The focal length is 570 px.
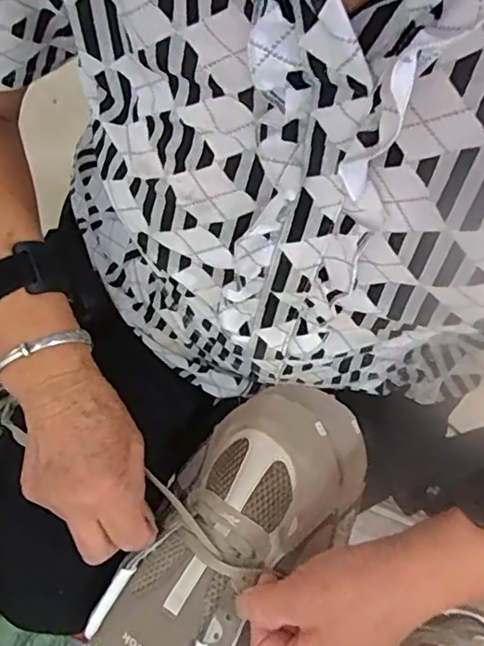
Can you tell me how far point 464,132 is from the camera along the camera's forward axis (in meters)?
0.211

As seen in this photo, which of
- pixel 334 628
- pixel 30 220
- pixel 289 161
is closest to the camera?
pixel 289 161

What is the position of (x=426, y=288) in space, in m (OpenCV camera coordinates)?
(0.083, -0.016, 0.274)

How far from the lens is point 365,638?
0.306 meters

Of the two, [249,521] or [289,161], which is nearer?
[289,161]

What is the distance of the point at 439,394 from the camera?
432 millimetres

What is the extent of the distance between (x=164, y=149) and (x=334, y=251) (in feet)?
0.307

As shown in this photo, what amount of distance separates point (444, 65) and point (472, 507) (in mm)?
222

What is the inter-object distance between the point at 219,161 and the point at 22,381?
0.183m

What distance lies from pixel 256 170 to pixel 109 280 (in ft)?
0.648

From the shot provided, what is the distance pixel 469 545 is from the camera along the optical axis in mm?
306

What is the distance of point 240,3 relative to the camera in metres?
0.198

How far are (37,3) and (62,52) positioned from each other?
0.185ft

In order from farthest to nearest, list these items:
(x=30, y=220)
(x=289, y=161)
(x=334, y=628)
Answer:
1. (x=30, y=220)
2. (x=334, y=628)
3. (x=289, y=161)

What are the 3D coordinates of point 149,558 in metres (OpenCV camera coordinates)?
(-0.062, 0.154, 0.376)

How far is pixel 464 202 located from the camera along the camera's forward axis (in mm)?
228

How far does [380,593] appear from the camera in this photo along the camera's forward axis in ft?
1.002

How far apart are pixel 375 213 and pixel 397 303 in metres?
0.057

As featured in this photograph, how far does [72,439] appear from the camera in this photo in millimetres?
332

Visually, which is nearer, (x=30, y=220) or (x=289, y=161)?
(x=289, y=161)

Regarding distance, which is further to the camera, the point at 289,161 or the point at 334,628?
the point at 334,628

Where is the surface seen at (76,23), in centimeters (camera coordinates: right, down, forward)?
(-7.3, -13.1, 24.2)

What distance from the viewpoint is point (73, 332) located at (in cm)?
35.8
